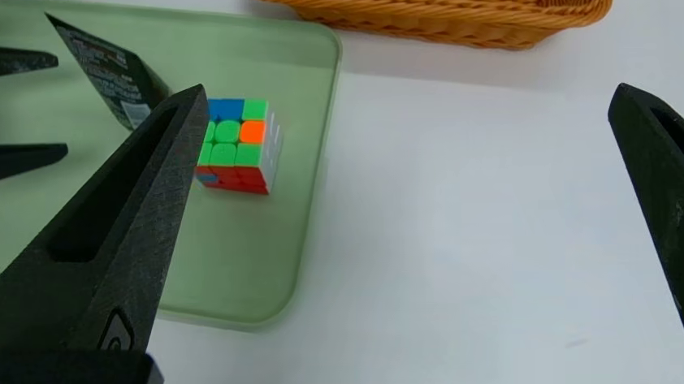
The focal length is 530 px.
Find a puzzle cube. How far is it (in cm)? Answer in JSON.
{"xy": [236, 166], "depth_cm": 38.0}
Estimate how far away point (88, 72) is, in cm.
38.5
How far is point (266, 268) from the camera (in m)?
0.40
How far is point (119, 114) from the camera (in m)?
0.41
